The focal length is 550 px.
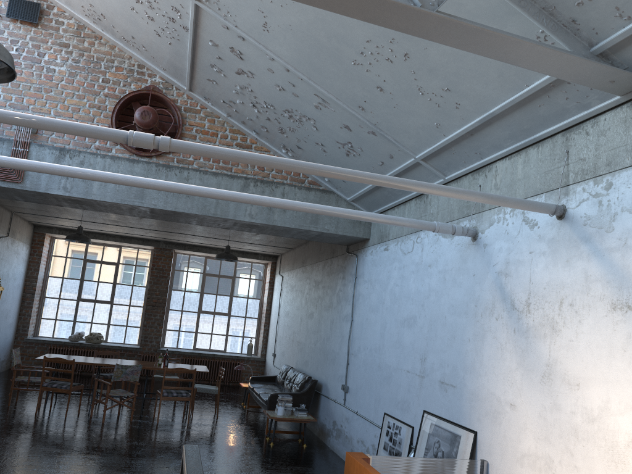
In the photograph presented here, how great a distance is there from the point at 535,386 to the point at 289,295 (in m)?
10.0

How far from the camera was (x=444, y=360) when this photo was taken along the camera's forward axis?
228 inches

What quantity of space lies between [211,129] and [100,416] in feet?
18.2

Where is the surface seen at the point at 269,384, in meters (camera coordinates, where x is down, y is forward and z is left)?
(3.22, 11.97, 1.02)

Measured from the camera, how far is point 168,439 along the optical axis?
8.62 m

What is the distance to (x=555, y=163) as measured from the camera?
4.45 meters

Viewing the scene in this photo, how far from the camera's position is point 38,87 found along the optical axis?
7753 mm

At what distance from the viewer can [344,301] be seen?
946cm

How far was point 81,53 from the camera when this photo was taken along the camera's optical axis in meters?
7.96

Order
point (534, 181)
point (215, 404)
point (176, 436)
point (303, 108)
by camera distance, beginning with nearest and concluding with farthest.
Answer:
point (534, 181)
point (303, 108)
point (176, 436)
point (215, 404)

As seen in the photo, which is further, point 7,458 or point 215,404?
point 215,404

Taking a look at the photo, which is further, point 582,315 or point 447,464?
point 447,464

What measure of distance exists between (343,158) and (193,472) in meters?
4.66

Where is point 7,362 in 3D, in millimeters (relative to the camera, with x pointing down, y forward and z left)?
(3270, 14251, 8043)

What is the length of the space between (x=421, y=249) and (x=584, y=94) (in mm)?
3063

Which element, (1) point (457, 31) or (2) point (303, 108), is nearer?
(1) point (457, 31)

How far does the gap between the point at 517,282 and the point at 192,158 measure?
5.21m

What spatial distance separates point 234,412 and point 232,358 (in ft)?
14.7

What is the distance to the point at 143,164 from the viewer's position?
788 cm

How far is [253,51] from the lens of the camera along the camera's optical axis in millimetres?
6044

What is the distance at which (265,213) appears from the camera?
324 inches

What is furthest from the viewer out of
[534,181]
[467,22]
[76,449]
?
[76,449]

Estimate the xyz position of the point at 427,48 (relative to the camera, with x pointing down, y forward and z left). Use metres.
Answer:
(-1.53, 4.45, -0.91)
